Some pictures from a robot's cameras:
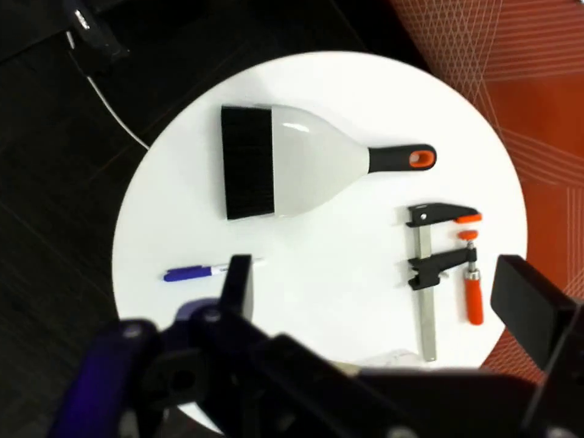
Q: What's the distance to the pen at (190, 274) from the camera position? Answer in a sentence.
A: The camera is separated from the pen at (190, 274) by 59.3 cm.
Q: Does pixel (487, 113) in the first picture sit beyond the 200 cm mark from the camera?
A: nope
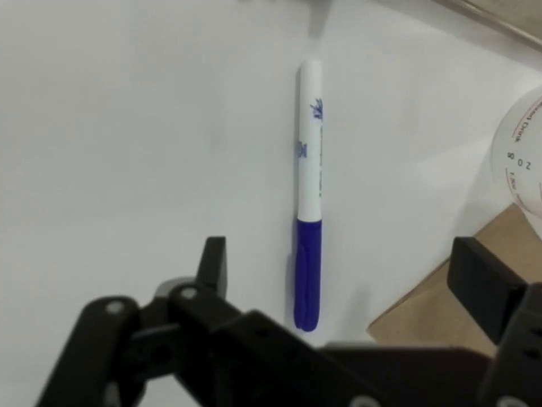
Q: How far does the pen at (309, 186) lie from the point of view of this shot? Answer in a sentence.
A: Relative to the camera, the pen at (309, 186) sits at a depth of 20.2 cm.
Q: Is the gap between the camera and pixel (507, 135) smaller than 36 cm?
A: yep
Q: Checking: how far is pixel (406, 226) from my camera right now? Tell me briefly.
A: Pixel (406, 226) has a depth from the camera of 22.0 cm.
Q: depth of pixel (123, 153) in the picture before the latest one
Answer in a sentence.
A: The camera depth at pixel (123, 153) in the picture before the latest one is 127.0 cm.
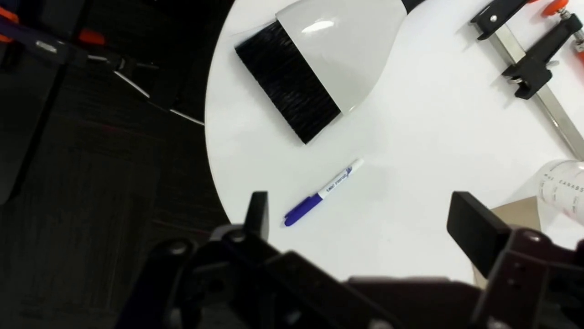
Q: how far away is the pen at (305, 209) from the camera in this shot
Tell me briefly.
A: The depth of the pen at (305, 209) is 45.1 cm.
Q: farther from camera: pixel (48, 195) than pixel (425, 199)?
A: yep
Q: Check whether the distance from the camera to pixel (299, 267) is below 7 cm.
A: nope
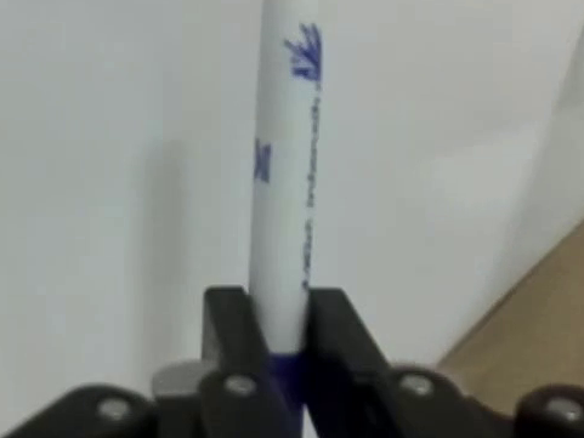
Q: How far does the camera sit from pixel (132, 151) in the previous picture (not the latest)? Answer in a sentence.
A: Seen from the camera, pixel (132, 151) in the previous picture (not the latest) lies at a depth of 117.6 cm.
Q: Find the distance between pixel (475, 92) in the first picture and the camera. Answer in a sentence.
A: Pixel (475, 92) in the first picture appears at a camera distance of 99.5 cm.
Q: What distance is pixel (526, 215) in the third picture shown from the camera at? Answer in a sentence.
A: Pixel (526, 215) in the third picture shown sits 48.2 cm from the camera.
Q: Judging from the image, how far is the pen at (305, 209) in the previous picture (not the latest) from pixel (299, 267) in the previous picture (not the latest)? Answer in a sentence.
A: Pixel (299, 267) in the previous picture (not the latest) lies at a distance from the pen at (305, 209) in the previous picture (not the latest) of about 36.0 cm.
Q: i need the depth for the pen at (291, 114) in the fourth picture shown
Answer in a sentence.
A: From the lens, the pen at (291, 114) in the fourth picture shown is about 15.6 cm away.
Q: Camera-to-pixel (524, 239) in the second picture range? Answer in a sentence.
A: Seen from the camera, pixel (524, 239) in the second picture lies at a depth of 22.9 cm.
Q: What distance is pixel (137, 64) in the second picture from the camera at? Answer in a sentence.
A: The distance between the lens and pixel (137, 64) in the second picture is 17.5 cm.
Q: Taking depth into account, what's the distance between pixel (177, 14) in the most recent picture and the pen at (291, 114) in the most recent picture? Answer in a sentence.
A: A string stretched from pixel (177, 14) in the most recent picture to the pen at (291, 114) in the most recent picture would measure 5.8 cm.
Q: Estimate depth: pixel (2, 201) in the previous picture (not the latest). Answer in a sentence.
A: Pixel (2, 201) in the previous picture (not the latest) appears at a camera distance of 37.1 cm.
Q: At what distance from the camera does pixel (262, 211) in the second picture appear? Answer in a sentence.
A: The distance from the camera to pixel (262, 211) in the second picture is 20.5 cm.
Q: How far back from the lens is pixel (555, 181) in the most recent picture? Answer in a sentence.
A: The distance between the lens and pixel (555, 181) in the most recent picture is 24.3 cm.
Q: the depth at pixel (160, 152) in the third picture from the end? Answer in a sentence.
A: Pixel (160, 152) in the third picture from the end lies at roughly 18.8 cm from the camera.
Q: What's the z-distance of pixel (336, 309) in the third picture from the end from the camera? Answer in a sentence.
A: Along the camera's viewing axis, pixel (336, 309) in the third picture from the end is 23.0 cm out.
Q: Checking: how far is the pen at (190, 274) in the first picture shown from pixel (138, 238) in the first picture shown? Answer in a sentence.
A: The 3D distance between the pen at (190, 274) in the first picture shown and pixel (138, 238) in the first picture shown comes to 8.2 cm.
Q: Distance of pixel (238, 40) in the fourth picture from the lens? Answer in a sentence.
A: Pixel (238, 40) in the fourth picture lies at roughly 20.6 cm from the camera.
